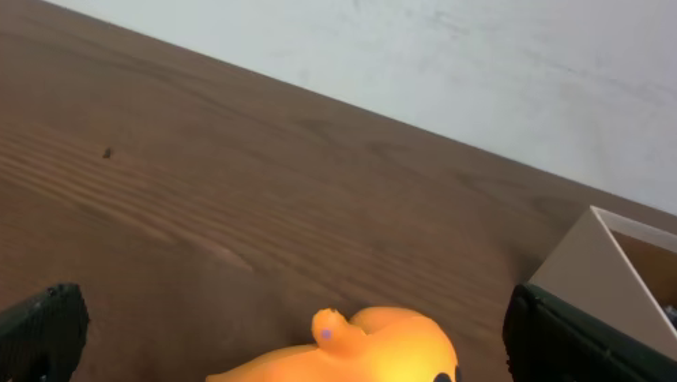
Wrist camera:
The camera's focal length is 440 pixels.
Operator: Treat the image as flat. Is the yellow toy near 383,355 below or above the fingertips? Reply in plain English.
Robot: The yellow toy near 383,355 appears below the fingertips in the image.
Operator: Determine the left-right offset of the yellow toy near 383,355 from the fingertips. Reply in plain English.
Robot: For the yellow toy near 383,355: 47mm to the right.
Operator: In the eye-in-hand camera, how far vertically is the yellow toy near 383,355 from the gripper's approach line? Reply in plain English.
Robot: You need 110mm down.
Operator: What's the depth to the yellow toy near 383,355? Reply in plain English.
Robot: Close to 213mm.
